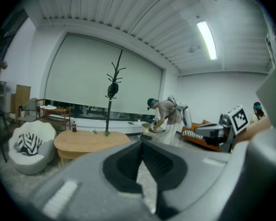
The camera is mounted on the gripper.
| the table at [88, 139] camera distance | 74 centimeters |
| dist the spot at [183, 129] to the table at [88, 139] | 250 centimeters |
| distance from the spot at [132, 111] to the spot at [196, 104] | 248 centimeters |
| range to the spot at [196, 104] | 222 centimeters |
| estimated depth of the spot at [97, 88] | 151 centimeters |
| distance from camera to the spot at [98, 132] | 102 centimeters |
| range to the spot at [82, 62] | 119 centimeters |
